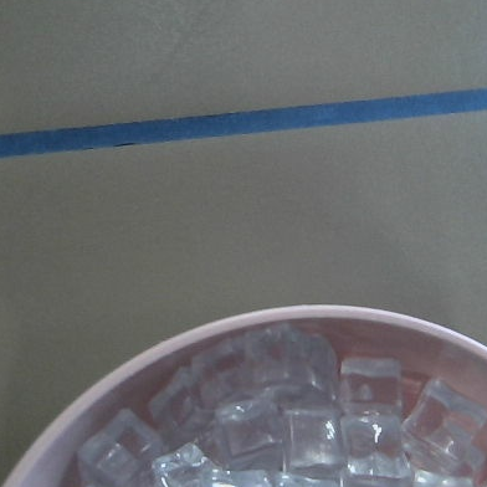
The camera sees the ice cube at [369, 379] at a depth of 212 millimetres.
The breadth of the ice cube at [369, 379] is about 22 millimetres.
